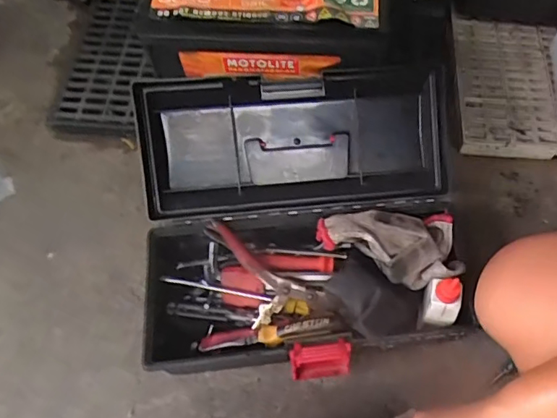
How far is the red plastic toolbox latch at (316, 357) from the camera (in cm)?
58.9
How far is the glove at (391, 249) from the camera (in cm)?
61.5
